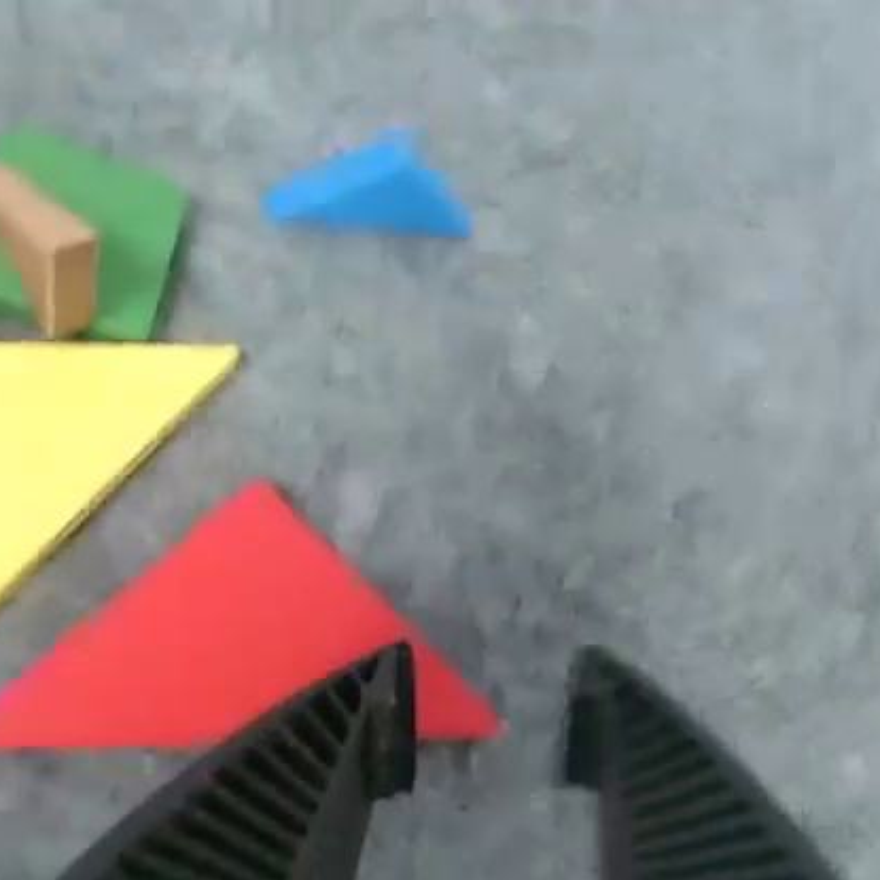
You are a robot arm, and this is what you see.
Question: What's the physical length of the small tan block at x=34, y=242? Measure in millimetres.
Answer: 32 mm

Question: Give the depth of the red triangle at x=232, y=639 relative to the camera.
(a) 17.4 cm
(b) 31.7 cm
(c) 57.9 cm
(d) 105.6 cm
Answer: a

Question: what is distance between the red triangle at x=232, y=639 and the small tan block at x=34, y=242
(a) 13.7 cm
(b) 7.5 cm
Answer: b

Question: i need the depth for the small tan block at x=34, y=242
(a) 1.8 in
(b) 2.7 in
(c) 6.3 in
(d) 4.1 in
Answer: c

